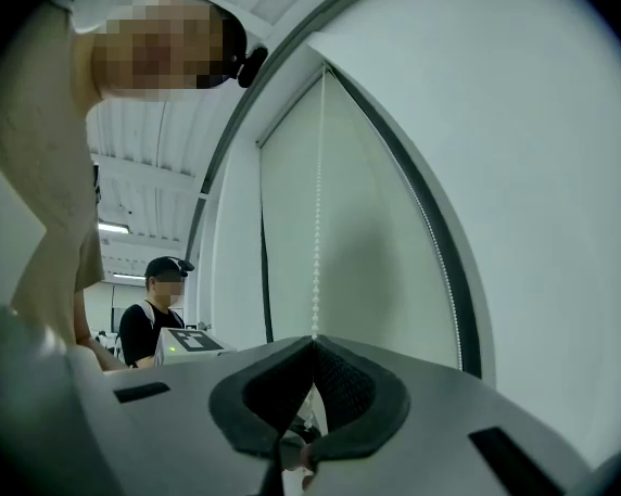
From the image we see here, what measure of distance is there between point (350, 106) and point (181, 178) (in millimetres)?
2053

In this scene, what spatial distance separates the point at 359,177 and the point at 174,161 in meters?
2.086

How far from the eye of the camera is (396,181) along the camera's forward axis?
413 mm

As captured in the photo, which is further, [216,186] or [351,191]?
[216,186]

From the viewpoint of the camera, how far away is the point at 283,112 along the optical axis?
97.0 cm

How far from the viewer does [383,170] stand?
44.4cm

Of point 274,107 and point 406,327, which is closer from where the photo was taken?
point 406,327

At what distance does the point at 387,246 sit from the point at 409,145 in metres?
0.286

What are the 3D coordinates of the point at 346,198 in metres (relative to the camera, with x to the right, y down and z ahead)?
(0.117, -0.163, 0.516)

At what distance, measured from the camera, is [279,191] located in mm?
831

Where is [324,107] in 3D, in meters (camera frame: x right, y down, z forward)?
(0.063, -0.707, 0.689)

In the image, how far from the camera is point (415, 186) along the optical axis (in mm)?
343

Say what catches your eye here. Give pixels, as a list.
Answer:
- bead chain (318, 196)

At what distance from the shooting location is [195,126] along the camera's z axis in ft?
3.839

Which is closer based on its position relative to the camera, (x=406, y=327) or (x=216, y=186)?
(x=406, y=327)

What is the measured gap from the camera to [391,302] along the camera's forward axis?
0.364 metres

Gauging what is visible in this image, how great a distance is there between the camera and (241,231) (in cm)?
84.8

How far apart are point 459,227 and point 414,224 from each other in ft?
0.366
